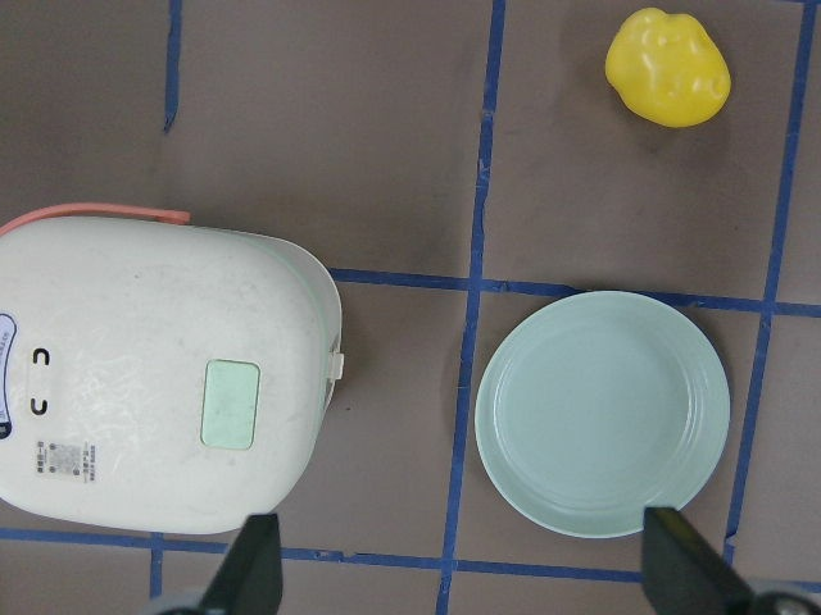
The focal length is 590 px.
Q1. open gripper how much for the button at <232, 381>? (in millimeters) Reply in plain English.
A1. The button at <232, 381> is approximately 25 mm in width.

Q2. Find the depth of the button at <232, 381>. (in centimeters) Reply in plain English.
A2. Seen from the camera, the button at <232, 381> lies at a depth of 29.3 cm.

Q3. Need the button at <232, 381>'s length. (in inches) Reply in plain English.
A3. From one end to the other, the button at <232, 381> is roughly 1.7 in.

